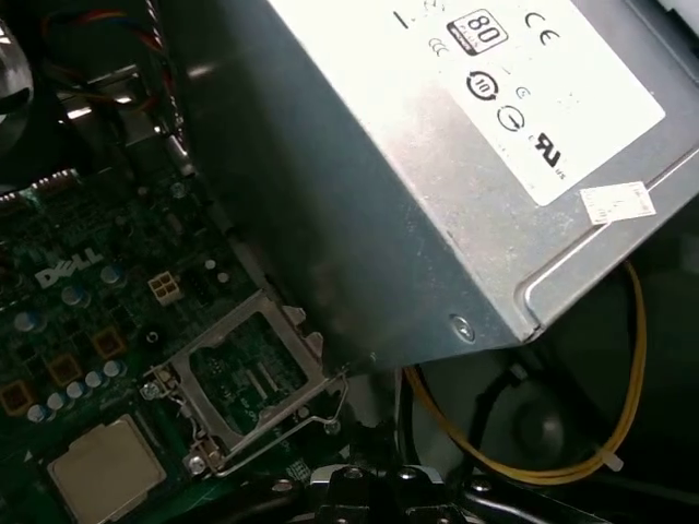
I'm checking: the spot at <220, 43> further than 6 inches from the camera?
no
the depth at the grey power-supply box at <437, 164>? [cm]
Around 7.5 centimetres.
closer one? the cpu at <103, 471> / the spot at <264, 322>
The cpu at <103, 471>.
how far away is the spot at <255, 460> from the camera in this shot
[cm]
It's 18.4 centimetres away.
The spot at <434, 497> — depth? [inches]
Looks like 3.8 inches.
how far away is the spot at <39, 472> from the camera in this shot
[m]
Its depth is about 0.165 metres.
